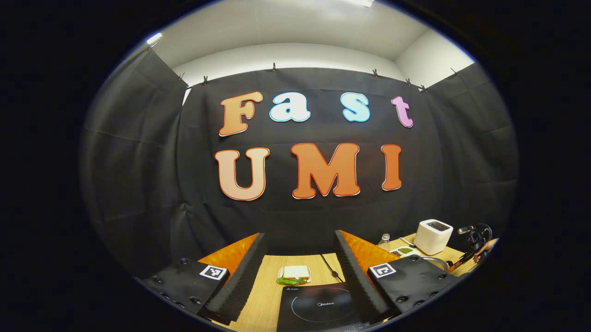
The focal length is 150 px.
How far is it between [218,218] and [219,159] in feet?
1.28

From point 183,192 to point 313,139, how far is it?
0.81 meters

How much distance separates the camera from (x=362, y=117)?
71.4 centimetres

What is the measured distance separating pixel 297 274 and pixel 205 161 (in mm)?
789

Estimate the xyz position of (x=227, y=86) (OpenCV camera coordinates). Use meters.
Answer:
(-0.445, -0.604, 0.763)

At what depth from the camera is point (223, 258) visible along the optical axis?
79 mm

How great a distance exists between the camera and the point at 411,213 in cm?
68.0

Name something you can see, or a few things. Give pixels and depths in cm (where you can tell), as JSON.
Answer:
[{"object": "sandwich plate", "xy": [294, 275], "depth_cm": 44.5}, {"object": "cooktop", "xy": [323, 306]}]

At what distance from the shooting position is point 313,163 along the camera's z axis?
68.8 cm

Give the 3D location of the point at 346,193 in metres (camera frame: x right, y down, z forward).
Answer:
(0.254, 0.152, 0.690)

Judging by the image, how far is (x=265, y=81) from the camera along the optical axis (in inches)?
30.00

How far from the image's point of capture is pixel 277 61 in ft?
2.99

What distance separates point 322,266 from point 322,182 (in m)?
0.48

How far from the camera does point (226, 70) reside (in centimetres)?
91.6

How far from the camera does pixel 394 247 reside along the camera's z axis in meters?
0.56
